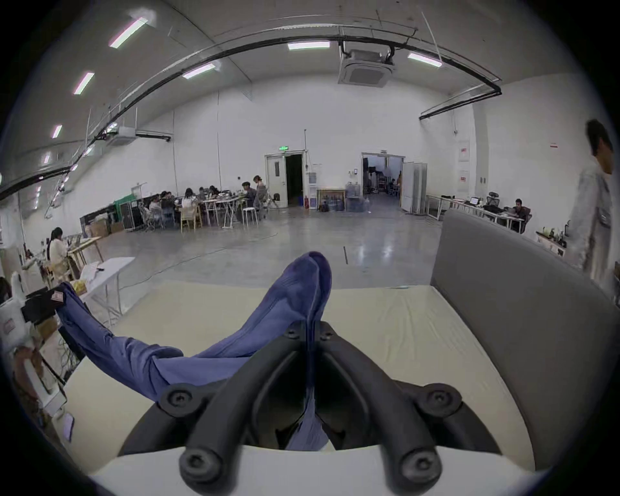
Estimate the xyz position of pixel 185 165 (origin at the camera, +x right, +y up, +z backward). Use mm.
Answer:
(-5450, 3638, -6304)

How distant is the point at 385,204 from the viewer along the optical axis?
22.994ft

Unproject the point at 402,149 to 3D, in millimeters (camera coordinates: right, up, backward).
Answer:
(3579, 3795, -5831)

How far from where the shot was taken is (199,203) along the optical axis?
4752mm

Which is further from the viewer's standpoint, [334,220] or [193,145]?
[193,145]

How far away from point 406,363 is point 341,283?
149.3 centimetres

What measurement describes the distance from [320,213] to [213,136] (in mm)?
5452

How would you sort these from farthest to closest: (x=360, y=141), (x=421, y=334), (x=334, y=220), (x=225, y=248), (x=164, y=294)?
(x=360, y=141) > (x=334, y=220) > (x=225, y=248) > (x=164, y=294) > (x=421, y=334)

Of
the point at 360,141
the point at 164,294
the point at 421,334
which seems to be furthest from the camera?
the point at 360,141

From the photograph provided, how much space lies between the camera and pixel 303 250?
3041 mm

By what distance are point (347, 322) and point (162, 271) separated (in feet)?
9.676

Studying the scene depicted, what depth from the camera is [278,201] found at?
6.796m

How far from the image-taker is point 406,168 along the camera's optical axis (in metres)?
5.592

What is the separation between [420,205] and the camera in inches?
218.53

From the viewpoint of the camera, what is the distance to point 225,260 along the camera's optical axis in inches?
105.20

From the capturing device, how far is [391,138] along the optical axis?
571.4cm

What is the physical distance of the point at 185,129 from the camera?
224.21 inches

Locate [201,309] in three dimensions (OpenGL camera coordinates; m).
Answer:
(-0.607, -0.341, -0.879)

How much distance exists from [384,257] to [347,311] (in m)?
2.037

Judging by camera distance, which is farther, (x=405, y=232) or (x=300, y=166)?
(x=300, y=166)

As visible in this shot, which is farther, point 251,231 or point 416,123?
point 416,123

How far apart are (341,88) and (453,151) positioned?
5.257 meters

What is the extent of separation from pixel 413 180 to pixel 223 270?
20.032 feet
